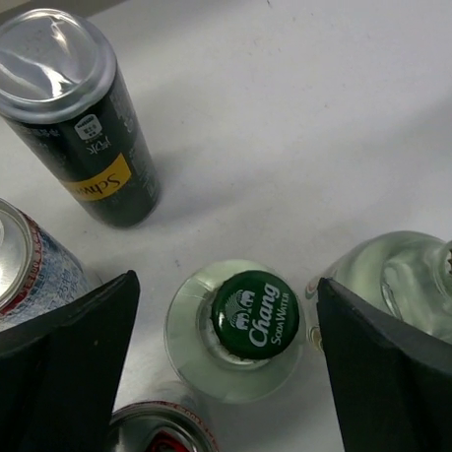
(1) What would a ruler say the can near (x=77, y=109) is, lengthwise? Measure in millimeters.
Solution: 137
(2) How wide is the can near (x=77, y=109) where the fingers would close on it? Measure in millimeters.
Solution: 55
(3) Estimate the distance from the camera to the bottle near (x=253, y=315). Measure in millimeters.
Solution: 113
